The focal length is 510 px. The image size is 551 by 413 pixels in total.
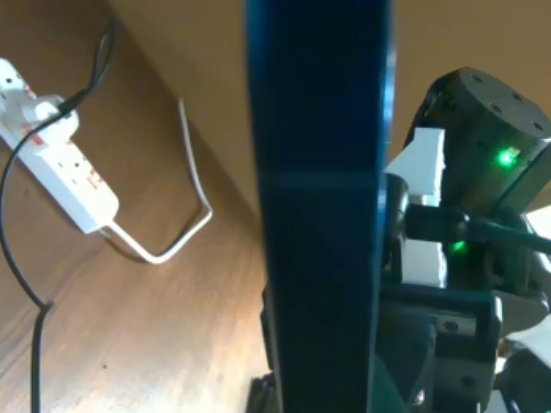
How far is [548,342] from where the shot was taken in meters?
0.344

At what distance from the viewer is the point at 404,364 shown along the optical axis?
183 mm

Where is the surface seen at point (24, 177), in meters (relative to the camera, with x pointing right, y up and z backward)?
(-0.259, 0.031, -0.575)

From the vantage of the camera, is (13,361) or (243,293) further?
(243,293)

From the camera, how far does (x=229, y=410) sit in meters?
0.705

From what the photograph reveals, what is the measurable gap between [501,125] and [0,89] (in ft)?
1.696

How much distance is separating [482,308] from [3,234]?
469 mm

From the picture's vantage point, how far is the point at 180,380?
0.649 meters

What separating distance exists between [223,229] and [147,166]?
0.181 meters

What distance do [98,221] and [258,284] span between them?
15.07 inches

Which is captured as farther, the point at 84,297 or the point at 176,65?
the point at 176,65

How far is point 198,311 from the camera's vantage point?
739 millimetres

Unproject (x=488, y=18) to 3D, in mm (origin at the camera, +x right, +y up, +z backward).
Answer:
(339, 301, -772)

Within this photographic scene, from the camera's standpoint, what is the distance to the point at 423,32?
2.628 ft

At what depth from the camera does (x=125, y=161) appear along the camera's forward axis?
2.432 ft

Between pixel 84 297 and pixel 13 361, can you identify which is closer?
pixel 13 361

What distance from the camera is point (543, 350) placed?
0.351 meters
